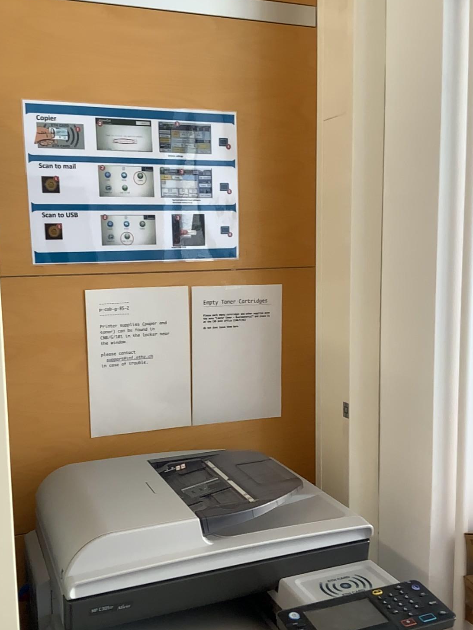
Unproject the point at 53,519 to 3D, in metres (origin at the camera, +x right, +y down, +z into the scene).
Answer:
(-0.28, 0.31, 1.05)

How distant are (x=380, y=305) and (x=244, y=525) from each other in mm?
504

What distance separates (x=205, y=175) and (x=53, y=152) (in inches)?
12.0

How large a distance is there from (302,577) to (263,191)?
2.58 ft

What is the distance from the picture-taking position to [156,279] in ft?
4.57

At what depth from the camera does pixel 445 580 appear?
1251 millimetres

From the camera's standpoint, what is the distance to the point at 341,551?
42.7 inches

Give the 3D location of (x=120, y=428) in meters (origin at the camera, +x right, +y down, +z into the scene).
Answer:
(-0.23, 0.23, 1.40)

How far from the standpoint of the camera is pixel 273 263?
150 cm

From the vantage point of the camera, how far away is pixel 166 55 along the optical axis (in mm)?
1357

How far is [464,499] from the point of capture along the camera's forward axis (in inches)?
49.6

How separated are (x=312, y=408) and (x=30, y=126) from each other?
2.56 ft

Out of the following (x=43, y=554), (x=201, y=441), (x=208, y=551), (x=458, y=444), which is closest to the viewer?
(x=208, y=551)

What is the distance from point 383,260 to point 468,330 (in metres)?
0.20

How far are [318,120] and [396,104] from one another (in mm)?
149

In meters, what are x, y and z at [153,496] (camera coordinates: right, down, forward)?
(-0.13, 0.28, 1.06)

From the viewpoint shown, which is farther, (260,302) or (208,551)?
(260,302)

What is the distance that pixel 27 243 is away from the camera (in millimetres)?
1282

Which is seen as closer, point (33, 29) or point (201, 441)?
point (33, 29)

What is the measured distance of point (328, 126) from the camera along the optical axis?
1.31 metres

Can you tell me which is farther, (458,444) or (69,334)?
(69,334)

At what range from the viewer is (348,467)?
1.37m

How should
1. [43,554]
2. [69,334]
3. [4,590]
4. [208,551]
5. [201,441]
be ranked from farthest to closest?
[201,441]
[69,334]
[43,554]
[208,551]
[4,590]
